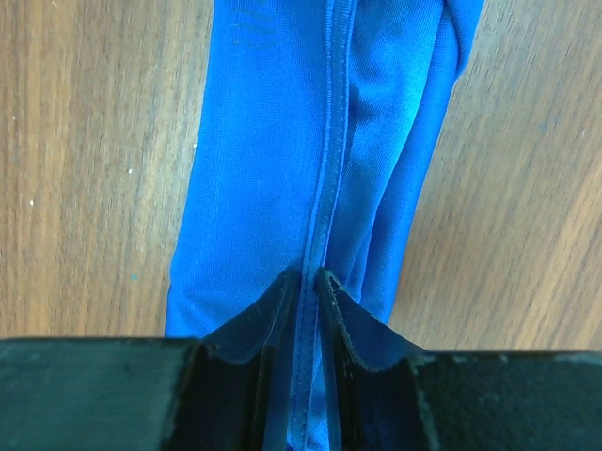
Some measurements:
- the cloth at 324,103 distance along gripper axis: 3 cm.
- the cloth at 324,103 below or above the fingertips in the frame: Above.
